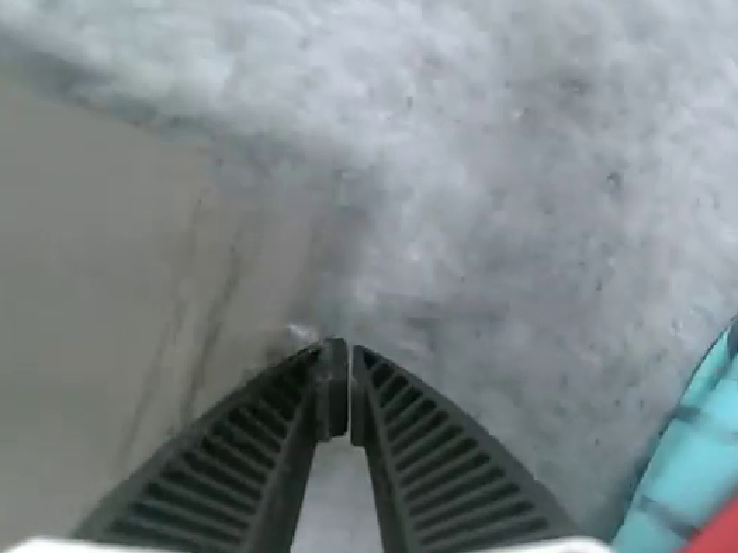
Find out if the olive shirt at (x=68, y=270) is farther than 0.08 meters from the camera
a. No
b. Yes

b. Yes

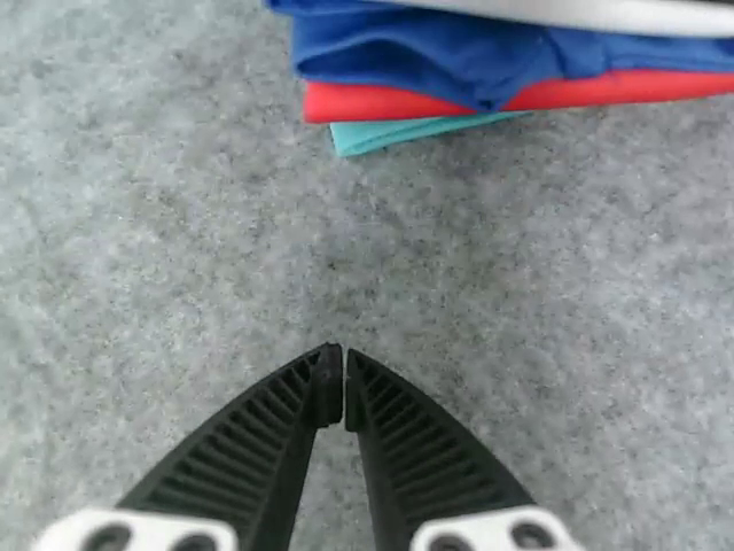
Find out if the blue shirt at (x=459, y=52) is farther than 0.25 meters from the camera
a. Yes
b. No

b. No

